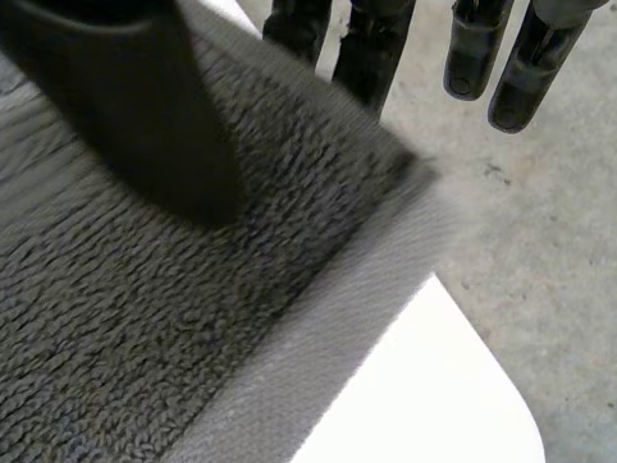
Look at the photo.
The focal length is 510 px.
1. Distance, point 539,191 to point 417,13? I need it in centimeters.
about 20.5cm
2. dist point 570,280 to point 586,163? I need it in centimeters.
about 11.2cm
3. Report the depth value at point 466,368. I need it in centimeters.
about 42.8cm
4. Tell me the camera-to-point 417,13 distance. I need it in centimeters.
about 48.3cm
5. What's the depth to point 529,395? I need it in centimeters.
about 51.1cm
